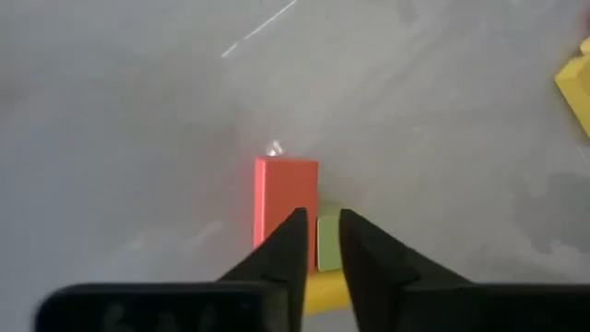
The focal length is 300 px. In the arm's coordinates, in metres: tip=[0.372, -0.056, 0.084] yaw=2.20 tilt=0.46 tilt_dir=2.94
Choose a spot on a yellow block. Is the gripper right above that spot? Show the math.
Yellow block: pixel (326, 289)
Spot straight below the gripper: (287, 202)
Offset right in the picture ~ 0.024 m
Offset up in the picture ~ -0.051 m
Picture right, in the arm's axes = (cos(yaw), sin(yaw)) = (cos(2.20), sin(2.20)) = (-0.589, 0.808)
Picture up, in the arm's axes = (-sin(yaw), cos(yaw)) = (-0.808, -0.589)
Move = offset right * picture right + offset up * picture up = 0.024 * (-0.589, 0.808) + (-0.051) * (-0.808, -0.589) = (0.027, 0.049) m
Target = tip + move = (0.372, -0.056) + (0.027, 0.049) = (0.399, -0.007) m
Length of the move = sqrt(0.027**2 + 0.049**2) = 0.056 m
Lined up (within 0.02 m)? 0.056 >= 0.02, so no
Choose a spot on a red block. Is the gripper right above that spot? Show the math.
Red block: pixel (286, 180)
Spot straight below the gripper: (287, 202)
Offset right in the picture ~ -0.001 m
Offset up in the picture ~ 0.011 m
Picture right, in the arm's axes = (cos(yaw), sin(yaw)) = (cos(2.20), sin(2.20)) = (-0.589, 0.808)
Picture up, in the arm's axes = (-sin(yaw), cos(yaw)) = (-0.808, -0.589)
Move = offset right * picture right + offset up * picture up = -0.001 * (-0.589, 0.808) + 0.011 * (-0.808, -0.589) = (-0.008, -0.007) m
Target = tip + move = (0.372, -0.056) + (-0.008, -0.007) = (0.364, -0.063) m
Length of the move = sqrt((-0.008)**2 + (-0.007)**2) = 0.011 m
Lined up (within 0.02 m)? 0.011 < 0.02, so yes
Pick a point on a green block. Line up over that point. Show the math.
Green block: pixel (328, 213)
Spot straight below the gripper: (287, 202)
Offset right in the picture ~ 0.026 m
Offset up in the picture ~ -0.009 m
Picture right, in the arm's axes = (cos(yaw), sin(yaw)) = (cos(2.20), sin(2.20)) = (-0.589, 0.808)
Picture up, in the arm's axes = (-sin(yaw), cos(yaw)) = (-0.808, -0.589)
Move = offset right * picture right + offset up * picture up = 0.026 * (-0.589, 0.808) + (-0.009) * (-0.808, -0.589) = (-0.008, 0.026) m
Target = tip + move = (0.372, -0.056) + (-0.008, 0.026) = (0.364, -0.030) m
Length of the move = sqrt((-0.008)**2 + 0.026**2) = 0.027 m
Lined up to begin with (within 0.02 m)? 0.027 >= 0.02, so no
